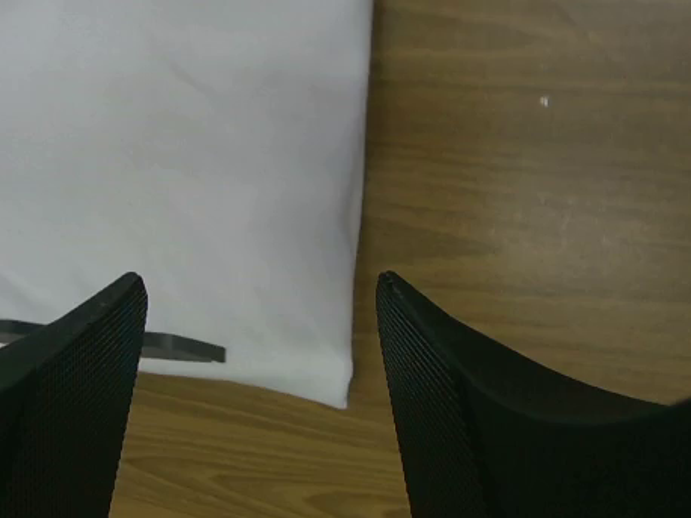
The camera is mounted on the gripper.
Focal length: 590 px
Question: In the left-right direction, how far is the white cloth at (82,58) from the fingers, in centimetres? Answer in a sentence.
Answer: Measured left/right from the fingertips, the white cloth at (82,58) sits 6.8 cm left.

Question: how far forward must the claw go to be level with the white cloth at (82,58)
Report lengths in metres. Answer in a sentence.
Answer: Counting only the direction the gripper points, the white cloth at (82,58) is ahead of the jaw tips by 0.105 m.

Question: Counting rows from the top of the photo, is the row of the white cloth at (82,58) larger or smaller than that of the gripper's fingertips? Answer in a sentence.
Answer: The row number is smaller for the white cloth at (82,58).

